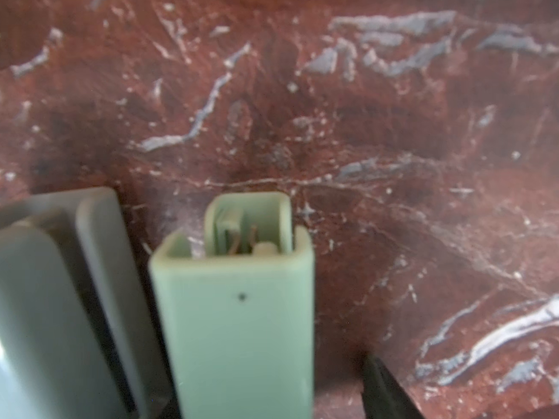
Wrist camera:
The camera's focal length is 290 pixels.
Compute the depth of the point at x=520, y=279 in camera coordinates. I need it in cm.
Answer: 8.6 cm.
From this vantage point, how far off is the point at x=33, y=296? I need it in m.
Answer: 0.055 m.
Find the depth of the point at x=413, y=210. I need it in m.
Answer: 0.080 m.
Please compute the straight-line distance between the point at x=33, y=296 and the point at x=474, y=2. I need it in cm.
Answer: 11.0 cm.
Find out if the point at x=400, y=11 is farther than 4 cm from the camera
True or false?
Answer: True.
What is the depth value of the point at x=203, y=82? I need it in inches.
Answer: 2.8 in.
